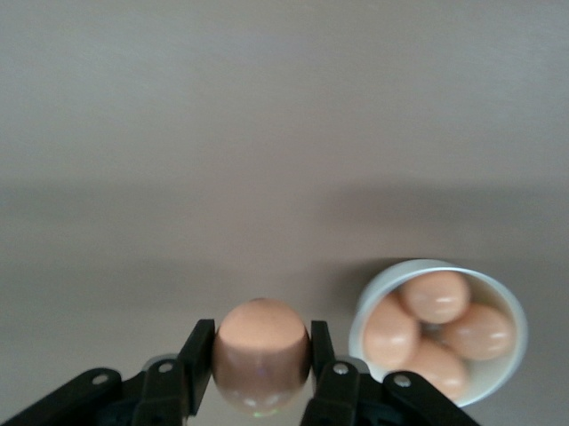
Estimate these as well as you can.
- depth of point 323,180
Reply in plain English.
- The depth of point 323,180 is 26.4 cm.
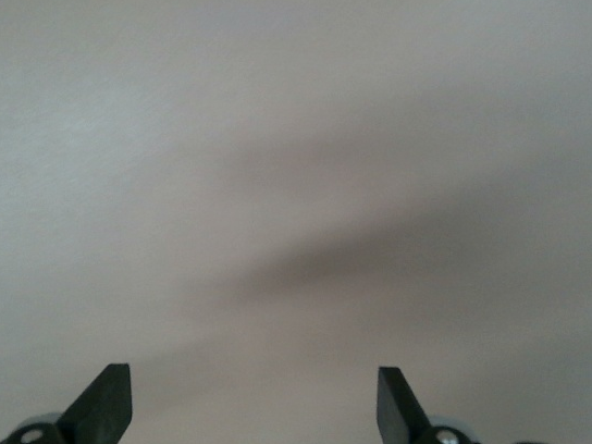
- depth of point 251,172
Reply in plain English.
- The depth of point 251,172 is 25.8 cm.
